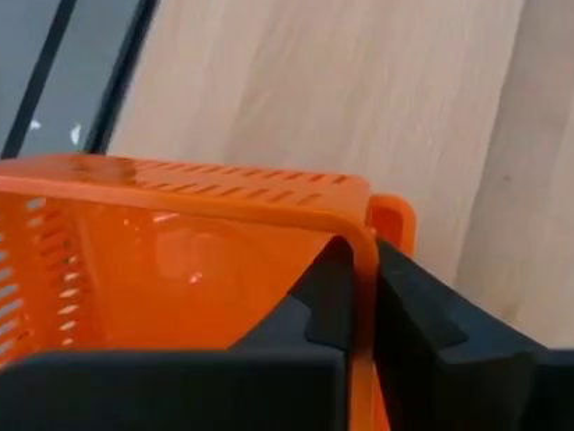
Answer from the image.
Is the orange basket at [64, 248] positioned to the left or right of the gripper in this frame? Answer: In this image, the orange basket sits on the gripper's left.
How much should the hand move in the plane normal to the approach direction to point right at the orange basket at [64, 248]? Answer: The sideways and vertical offset from the gripper's axis to the orange basket at [64, 248] is 4.4 inches to the left and 1.2 inches down.
